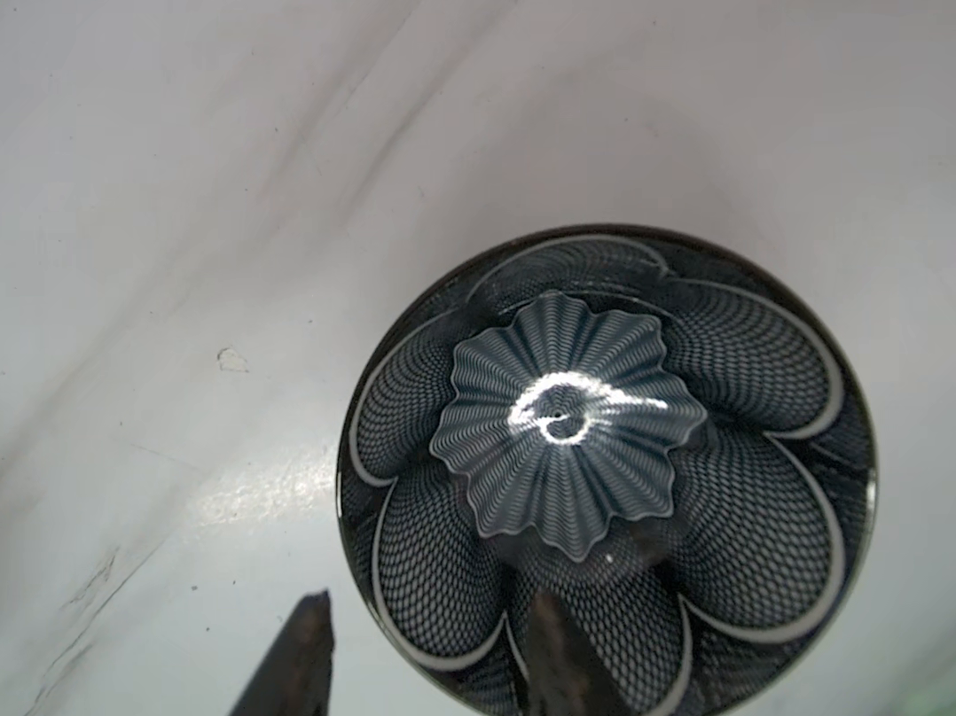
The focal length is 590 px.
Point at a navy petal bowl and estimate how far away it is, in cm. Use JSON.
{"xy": [607, 449], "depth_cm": 18.0}
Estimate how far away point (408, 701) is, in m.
0.211
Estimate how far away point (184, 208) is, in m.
0.182
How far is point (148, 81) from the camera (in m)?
0.176
